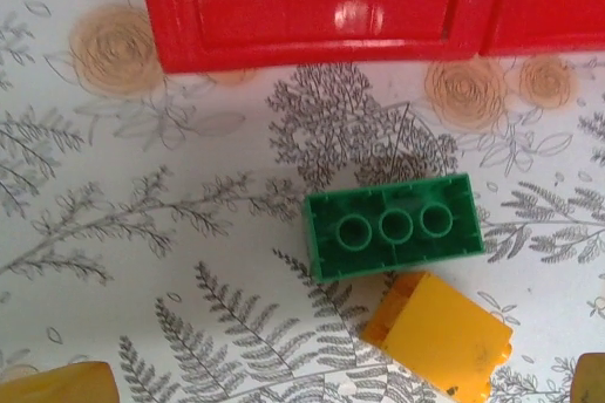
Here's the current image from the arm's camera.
1. Q: lateral offset of the studs-up green brick seen at x=375, y=230 from the end effector's fingertips. Answer in centimeters.
1.3 cm to the right
2. State the gripper-frame displacement from the fingertips to the red tray seen at x=428, y=11.
Options: 3.2 cm to the right / 6.6 cm up / 11.2 cm forward | 3.2 cm to the right / 6.6 cm down / 11.2 cm forward | 3.2 cm to the left / 6.6 cm up / 11.2 cm forward | 3.2 cm to the left / 6.6 cm down / 11.2 cm forward
3.2 cm to the right / 6.6 cm up / 11.2 cm forward
3. tcp to the studs-up green brick seen at x=375, y=230 along the approach axis, how far
Options: 3.7 cm | 8.1 cm
8.1 cm
